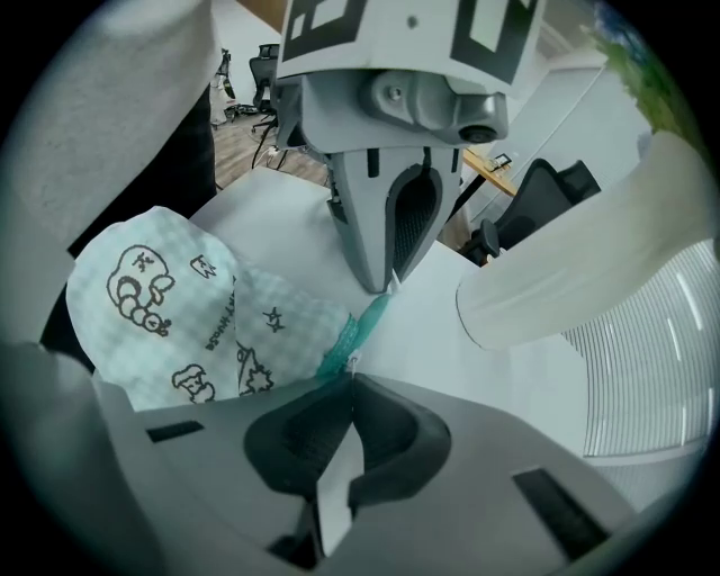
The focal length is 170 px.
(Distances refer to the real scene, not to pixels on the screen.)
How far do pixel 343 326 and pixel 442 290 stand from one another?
0.118m

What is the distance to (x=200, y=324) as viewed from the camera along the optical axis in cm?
6.8

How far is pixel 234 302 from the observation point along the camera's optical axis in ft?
0.257

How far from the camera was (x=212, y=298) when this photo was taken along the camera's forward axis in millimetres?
74

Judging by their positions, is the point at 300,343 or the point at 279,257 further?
the point at 279,257

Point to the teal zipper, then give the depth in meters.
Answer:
(358, 330), 0.108 meters

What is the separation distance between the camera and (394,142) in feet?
0.201

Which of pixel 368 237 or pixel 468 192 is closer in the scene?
pixel 368 237

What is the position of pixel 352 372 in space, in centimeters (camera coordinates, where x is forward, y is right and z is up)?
(11.6, -0.3, -6.1)

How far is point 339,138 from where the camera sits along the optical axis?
5.4 centimetres

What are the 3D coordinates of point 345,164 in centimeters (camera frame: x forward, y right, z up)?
(6.3, -0.4, 5.3)

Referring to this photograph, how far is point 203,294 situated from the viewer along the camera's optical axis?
0.070 meters

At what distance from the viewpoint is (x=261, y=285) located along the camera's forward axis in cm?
9.8

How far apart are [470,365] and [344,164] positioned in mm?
185

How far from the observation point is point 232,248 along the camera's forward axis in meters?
0.121

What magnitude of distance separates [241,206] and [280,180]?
0.060m

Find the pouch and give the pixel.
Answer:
[159, 316]

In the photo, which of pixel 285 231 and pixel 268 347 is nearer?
pixel 268 347

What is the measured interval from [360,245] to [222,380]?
107mm
